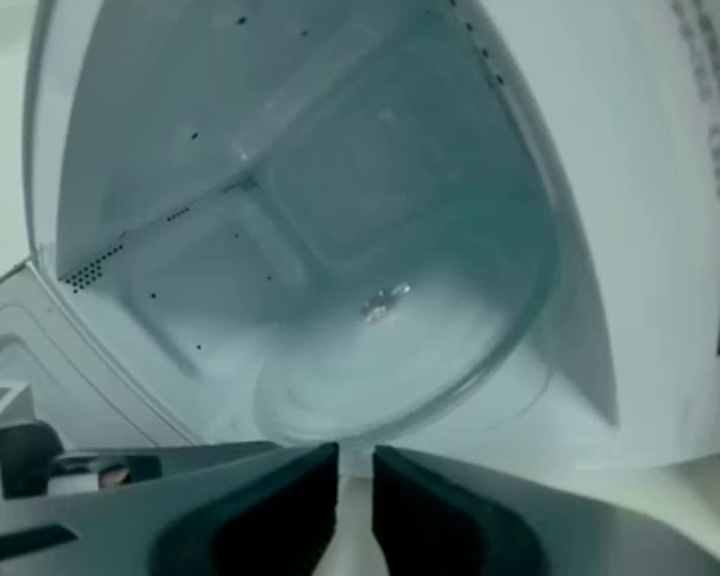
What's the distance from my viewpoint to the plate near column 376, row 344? 0.221 m
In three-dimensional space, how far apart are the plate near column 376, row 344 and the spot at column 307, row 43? 0.229 m
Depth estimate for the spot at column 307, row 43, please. 0.186 m
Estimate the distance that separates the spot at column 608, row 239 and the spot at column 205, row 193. 0.342 m
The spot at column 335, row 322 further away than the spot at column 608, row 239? yep
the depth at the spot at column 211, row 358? 0.272 m
